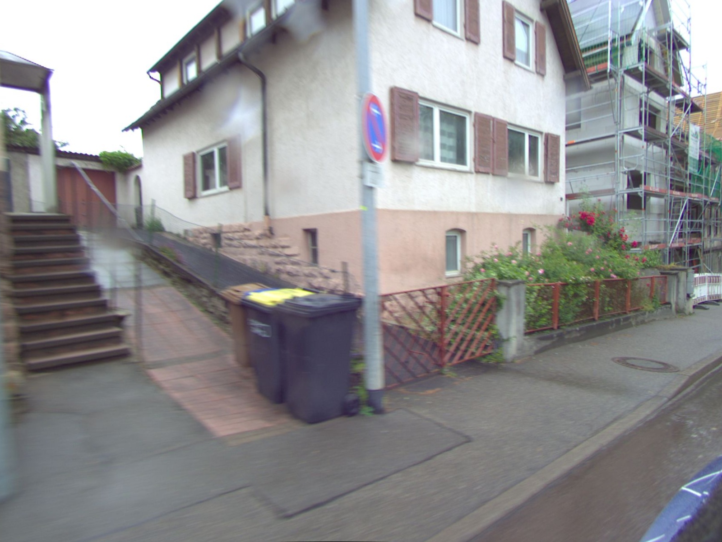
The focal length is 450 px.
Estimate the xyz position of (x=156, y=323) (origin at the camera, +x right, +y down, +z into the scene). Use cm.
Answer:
(-292, 72, 625)

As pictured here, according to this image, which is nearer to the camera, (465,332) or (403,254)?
(465,332)

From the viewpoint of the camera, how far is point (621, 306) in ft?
32.8

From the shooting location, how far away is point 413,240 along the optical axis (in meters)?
8.59

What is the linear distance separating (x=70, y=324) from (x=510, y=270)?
19.1ft

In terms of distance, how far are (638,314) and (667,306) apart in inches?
86.5

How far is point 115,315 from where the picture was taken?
5.58 m

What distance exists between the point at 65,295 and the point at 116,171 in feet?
43.2

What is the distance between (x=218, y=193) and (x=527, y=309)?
8.46 m

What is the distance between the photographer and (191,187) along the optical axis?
12.8m

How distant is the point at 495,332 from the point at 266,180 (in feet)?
19.6

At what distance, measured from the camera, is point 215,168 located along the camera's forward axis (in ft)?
39.4

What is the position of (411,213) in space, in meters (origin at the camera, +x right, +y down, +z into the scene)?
(0.94, -1.04, 8.51)

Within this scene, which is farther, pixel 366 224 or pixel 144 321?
pixel 366 224

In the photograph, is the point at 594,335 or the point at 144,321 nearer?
the point at 144,321

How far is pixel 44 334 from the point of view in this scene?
16.6ft

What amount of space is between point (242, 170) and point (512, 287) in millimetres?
7243

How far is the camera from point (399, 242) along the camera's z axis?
27.3 feet

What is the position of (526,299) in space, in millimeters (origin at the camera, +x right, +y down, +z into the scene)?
(2330, 390, 6480)

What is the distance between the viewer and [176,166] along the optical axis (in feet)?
45.0

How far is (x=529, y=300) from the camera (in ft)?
22.7

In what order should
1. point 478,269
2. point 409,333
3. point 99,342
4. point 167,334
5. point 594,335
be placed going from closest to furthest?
1. point 99,342
2. point 167,334
3. point 409,333
4. point 478,269
5. point 594,335

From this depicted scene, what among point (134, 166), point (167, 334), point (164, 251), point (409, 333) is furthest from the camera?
point (134, 166)
